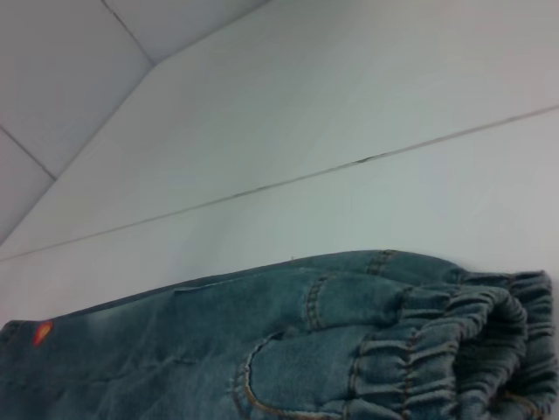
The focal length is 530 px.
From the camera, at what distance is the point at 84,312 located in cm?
49.5

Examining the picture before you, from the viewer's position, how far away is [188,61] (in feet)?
3.526

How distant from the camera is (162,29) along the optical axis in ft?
3.686

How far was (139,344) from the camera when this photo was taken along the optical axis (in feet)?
1.287

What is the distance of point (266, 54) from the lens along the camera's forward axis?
0.804m

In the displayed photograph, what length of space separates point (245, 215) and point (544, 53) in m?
0.275

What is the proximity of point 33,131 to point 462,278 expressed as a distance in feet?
2.938

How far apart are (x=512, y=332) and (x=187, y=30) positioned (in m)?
1.022

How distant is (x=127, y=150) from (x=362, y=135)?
1.669 feet

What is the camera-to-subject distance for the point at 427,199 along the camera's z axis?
0.360 metres

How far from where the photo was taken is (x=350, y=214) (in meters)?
0.397

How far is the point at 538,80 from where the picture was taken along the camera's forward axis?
1.256 feet

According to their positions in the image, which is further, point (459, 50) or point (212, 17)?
point (212, 17)

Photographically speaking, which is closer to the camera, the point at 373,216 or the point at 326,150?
the point at 373,216

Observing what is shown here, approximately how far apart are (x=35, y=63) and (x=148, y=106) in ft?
0.704

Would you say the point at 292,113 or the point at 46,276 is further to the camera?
the point at 46,276

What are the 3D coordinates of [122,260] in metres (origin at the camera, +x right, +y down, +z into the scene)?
(-0.174, 0.052, 0.570)

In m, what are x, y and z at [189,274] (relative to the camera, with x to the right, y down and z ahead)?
(-0.084, 0.056, 0.469)

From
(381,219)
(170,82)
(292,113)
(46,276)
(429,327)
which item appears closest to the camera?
(429,327)

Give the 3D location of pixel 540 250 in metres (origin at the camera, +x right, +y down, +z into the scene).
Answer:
(0.134, 0.021, 0.281)

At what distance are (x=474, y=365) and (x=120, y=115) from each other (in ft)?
3.213

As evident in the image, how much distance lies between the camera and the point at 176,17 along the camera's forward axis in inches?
43.02

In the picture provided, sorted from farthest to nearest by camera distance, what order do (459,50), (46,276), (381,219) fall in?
(46,276), (459,50), (381,219)
